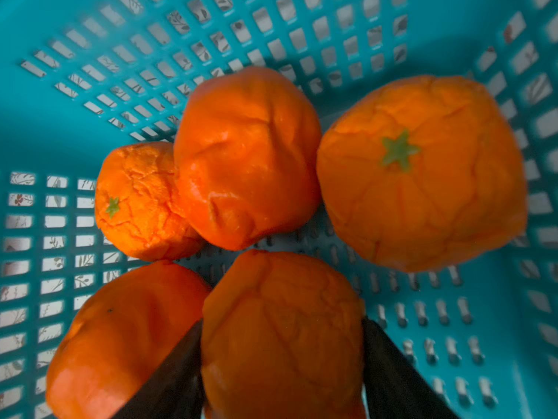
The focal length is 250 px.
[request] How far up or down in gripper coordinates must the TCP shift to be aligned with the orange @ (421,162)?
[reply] 6.3 centimeters up
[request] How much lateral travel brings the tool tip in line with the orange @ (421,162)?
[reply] 3.8 centimeters to the right
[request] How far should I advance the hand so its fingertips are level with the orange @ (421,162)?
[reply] 0.6 centimeters
